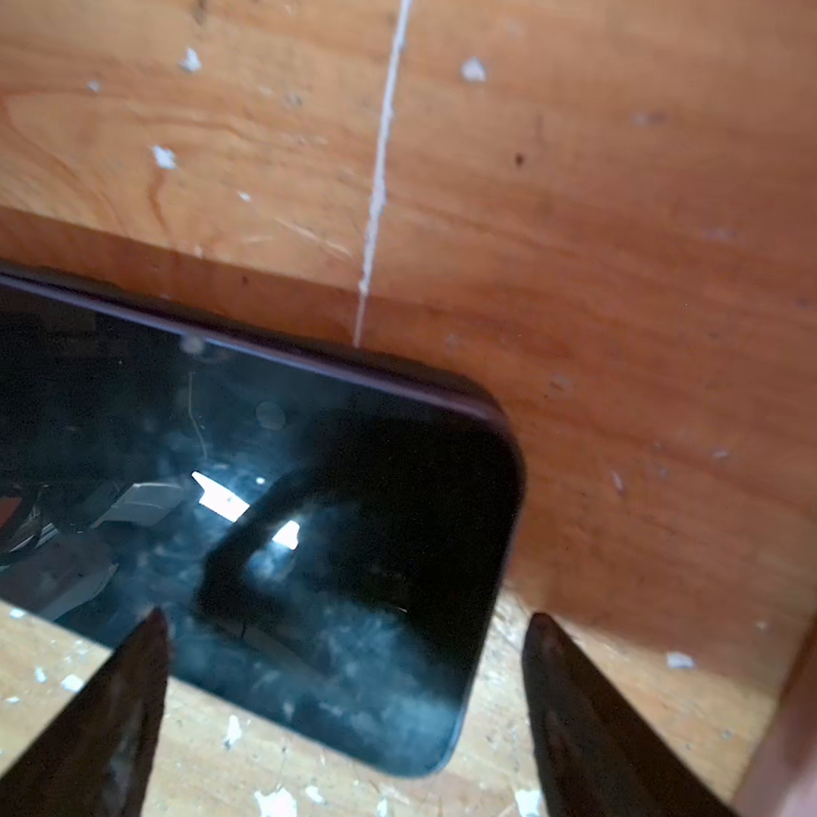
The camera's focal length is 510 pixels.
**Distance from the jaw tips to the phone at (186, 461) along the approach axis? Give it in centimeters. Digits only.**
2.1

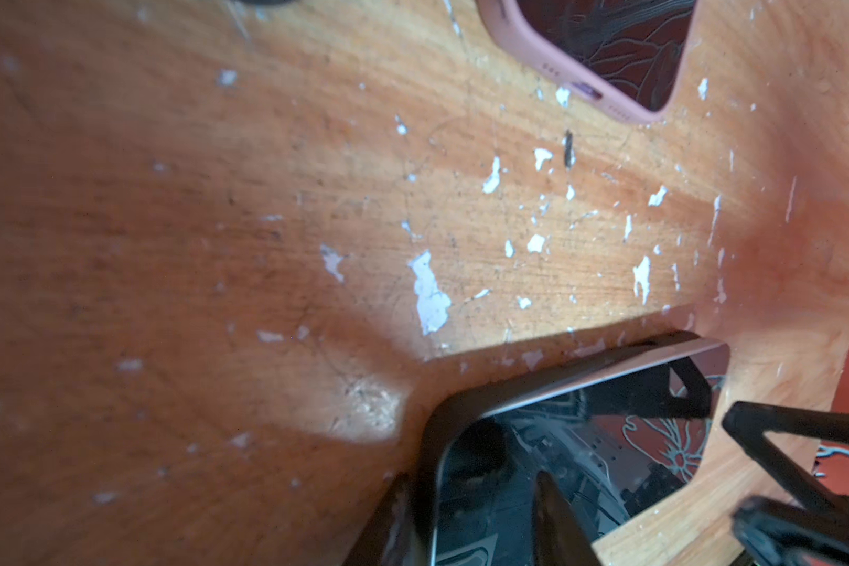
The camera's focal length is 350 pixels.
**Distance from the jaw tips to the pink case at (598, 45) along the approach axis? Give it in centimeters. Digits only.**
4.5

